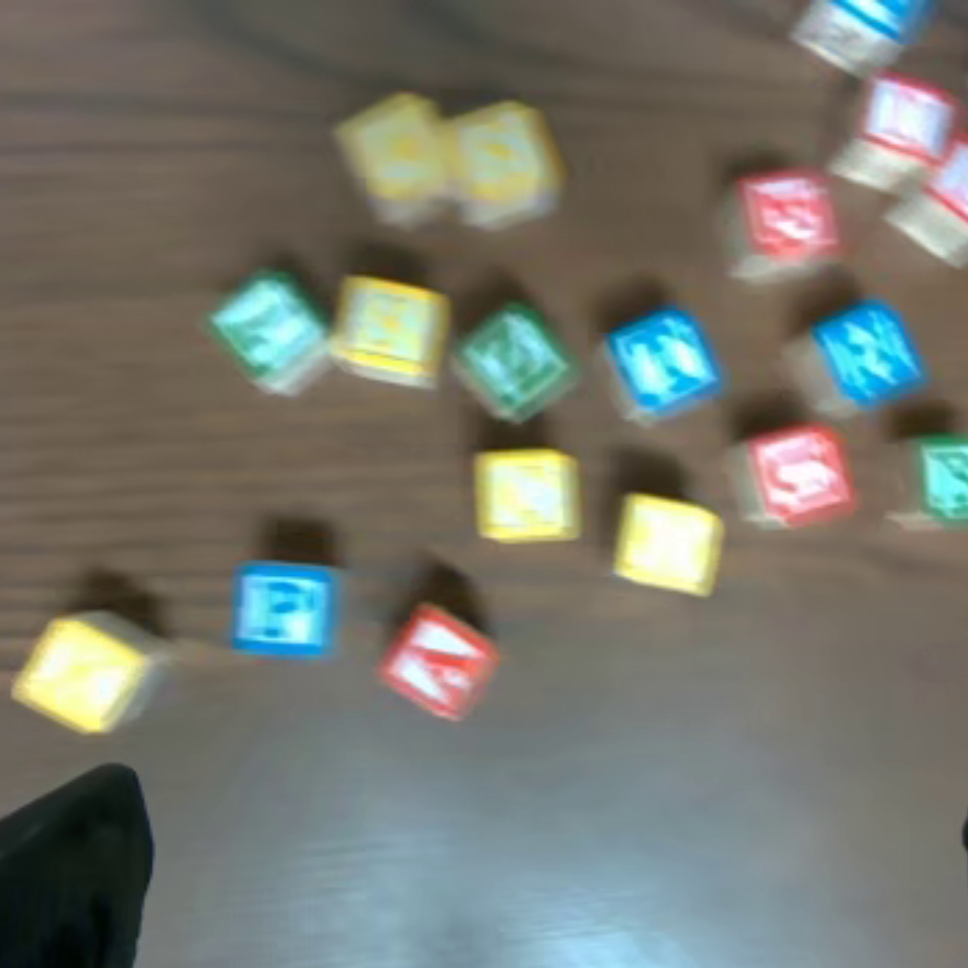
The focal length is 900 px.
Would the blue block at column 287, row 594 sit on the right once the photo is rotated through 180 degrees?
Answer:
Yes.
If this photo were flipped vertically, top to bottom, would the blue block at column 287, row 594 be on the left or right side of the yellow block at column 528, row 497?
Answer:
Left.
